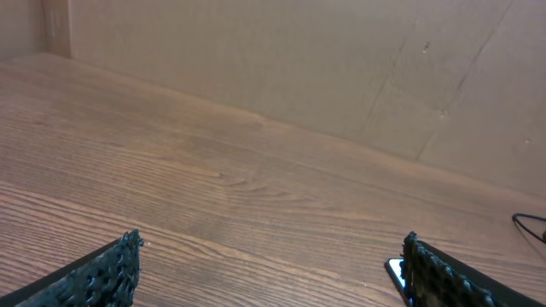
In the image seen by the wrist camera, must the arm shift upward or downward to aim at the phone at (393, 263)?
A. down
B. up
A
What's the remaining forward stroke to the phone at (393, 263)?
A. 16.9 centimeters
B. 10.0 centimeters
A
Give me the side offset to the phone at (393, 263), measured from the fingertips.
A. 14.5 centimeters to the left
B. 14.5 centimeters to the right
B
